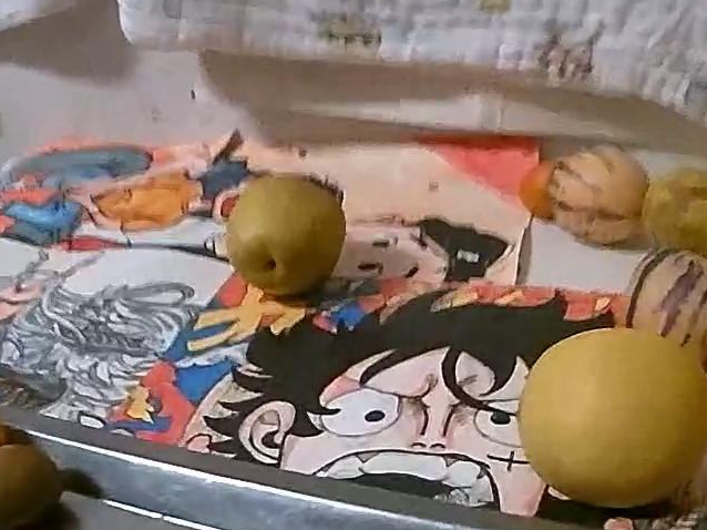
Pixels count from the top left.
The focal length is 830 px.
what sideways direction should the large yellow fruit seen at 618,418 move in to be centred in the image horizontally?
left
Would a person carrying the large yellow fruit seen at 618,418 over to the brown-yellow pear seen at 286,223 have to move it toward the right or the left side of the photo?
left
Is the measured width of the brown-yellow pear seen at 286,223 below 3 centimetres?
No.
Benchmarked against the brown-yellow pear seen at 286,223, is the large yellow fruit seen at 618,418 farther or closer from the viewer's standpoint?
closer
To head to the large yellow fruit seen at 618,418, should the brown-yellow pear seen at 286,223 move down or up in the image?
down
